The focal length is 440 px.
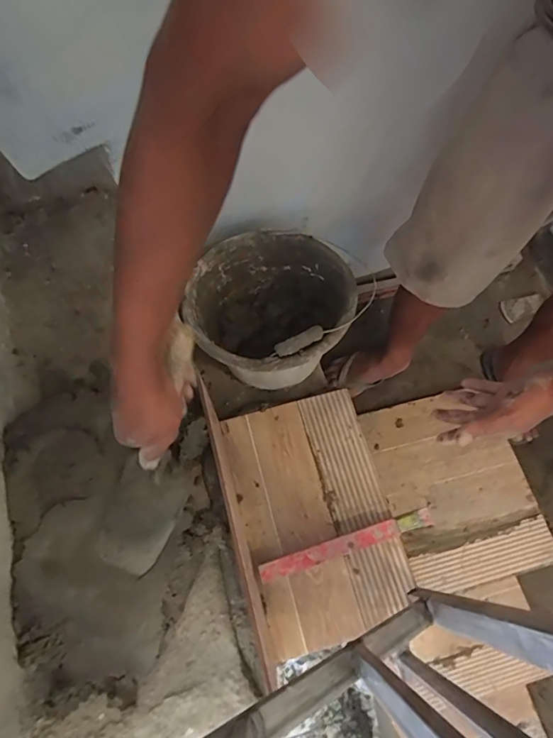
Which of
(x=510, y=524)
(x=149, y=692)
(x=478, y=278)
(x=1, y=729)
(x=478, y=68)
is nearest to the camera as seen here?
(x=1, y=729)

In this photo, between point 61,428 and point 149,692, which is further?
point 61,428

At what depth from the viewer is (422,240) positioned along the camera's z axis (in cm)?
70.7

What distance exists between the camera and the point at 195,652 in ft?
1.68

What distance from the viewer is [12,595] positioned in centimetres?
49.9

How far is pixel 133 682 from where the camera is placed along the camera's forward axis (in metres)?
0.49

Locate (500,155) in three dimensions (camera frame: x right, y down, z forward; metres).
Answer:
(0.285, -0.273, 0.567)

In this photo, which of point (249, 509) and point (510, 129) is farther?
point (249, 509)

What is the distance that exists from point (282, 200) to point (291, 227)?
0.232ft

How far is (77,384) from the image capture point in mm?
636

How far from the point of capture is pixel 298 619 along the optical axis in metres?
0.71

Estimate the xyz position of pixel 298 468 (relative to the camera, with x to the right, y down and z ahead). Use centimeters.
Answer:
(3.9, 17.9, 79.9)

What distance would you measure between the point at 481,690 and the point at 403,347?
85.9cm

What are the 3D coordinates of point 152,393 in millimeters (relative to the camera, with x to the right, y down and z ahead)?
(-114, 22, 409)

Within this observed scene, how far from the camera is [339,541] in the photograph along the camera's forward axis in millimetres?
699

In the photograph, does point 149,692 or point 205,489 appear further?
point 205,489

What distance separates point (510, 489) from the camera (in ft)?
3.39

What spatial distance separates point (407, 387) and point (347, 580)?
0.59 meters

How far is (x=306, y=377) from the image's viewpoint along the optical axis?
881 mm

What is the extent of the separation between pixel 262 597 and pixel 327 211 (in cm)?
74.1

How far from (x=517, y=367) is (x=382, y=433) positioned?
1.131 ft

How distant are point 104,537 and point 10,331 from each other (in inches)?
13.34

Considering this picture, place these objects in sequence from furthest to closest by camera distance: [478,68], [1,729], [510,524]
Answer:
[510,524]
[478,68]
[1,729]
